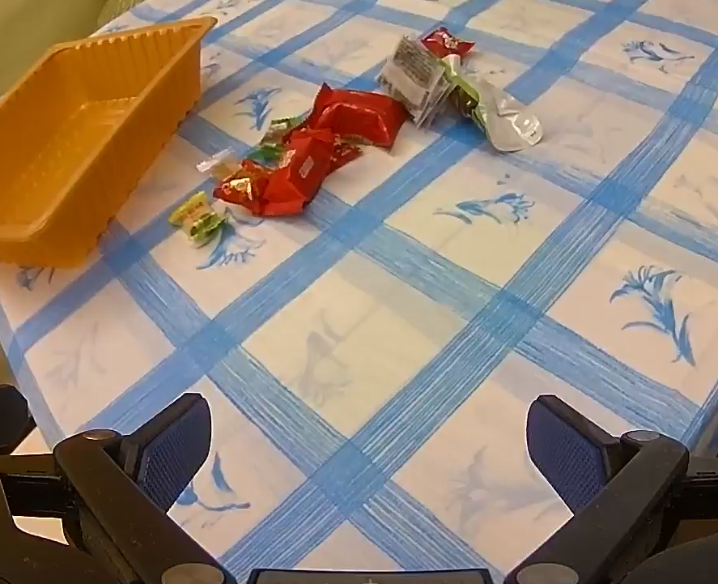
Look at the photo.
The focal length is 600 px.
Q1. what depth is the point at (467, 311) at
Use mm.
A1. 308 mm

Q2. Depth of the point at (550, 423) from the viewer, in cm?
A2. 12.1 cm

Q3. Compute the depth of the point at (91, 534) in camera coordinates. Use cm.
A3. 6.9 cm

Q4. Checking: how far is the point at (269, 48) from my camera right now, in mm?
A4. 553 mm

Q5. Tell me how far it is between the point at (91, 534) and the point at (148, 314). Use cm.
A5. 30.4 cm

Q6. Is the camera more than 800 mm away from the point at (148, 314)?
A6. no

